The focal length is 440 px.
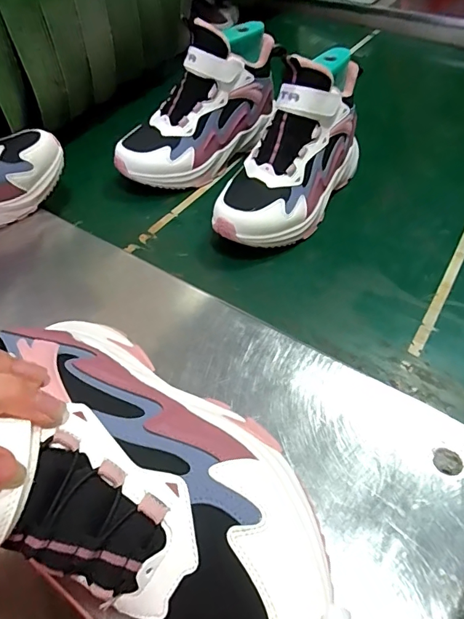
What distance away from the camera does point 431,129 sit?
98.7 cm

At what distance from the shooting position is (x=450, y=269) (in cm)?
45.2

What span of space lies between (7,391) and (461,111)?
1.061 m

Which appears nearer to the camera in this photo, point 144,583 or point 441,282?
point 144,583

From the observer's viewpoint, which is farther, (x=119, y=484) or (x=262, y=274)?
(x=262, y=274)

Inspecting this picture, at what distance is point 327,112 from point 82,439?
0.411m

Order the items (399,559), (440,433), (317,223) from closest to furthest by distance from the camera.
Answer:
(399,559) → (440,433) → (317,223)

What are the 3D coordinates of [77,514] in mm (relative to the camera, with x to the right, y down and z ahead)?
(-67, 88, 189)

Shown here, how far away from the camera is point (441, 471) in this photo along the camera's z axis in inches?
11.43

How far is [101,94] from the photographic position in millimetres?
638

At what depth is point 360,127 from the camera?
1.033 m

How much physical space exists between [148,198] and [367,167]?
0.709 m

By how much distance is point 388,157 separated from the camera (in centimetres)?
105.3

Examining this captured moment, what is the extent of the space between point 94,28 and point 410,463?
0.627 metres

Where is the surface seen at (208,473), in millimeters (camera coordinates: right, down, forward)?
(-11, 78, 209)

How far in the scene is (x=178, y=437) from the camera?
0.220 meters

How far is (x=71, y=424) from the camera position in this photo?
207 millimetres

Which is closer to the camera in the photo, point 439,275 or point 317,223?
point 439,275

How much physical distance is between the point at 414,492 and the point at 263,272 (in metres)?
0.257

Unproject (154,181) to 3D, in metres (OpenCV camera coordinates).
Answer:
(-0.096, -0.159, 0.545)

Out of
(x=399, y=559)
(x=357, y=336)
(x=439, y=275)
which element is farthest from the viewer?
(x=439, y=275)

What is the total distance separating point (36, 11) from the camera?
0.506 meters

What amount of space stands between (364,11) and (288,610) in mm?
1040
